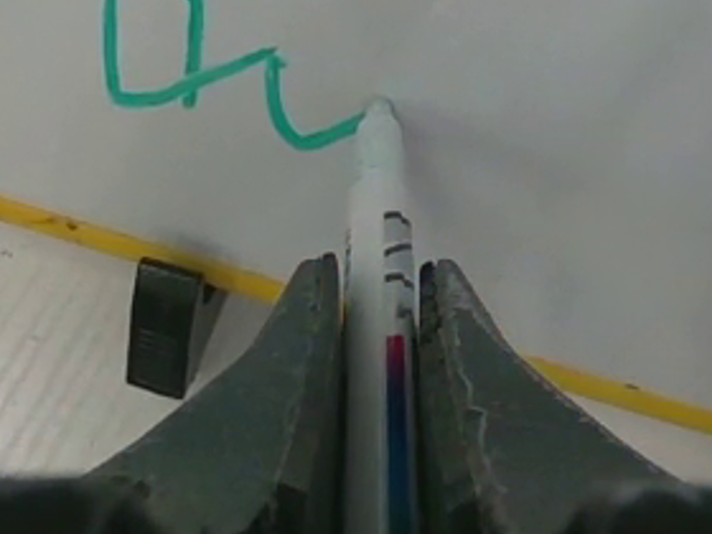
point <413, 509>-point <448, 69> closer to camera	point <413, 509>
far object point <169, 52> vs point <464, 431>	point <169, 52>
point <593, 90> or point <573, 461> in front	point <573, 461>
